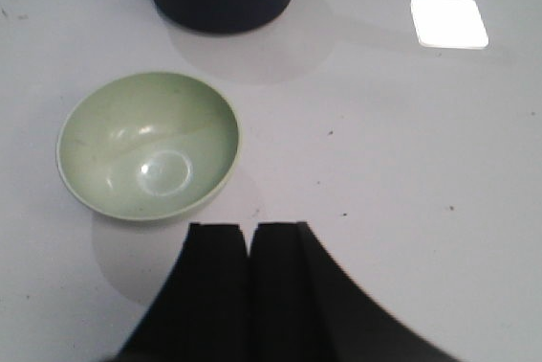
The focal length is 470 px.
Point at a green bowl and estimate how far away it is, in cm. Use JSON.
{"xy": [148, 147], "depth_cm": 41.6}
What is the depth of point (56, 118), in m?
0.430
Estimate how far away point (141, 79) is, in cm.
39.8
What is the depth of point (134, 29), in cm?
49.8
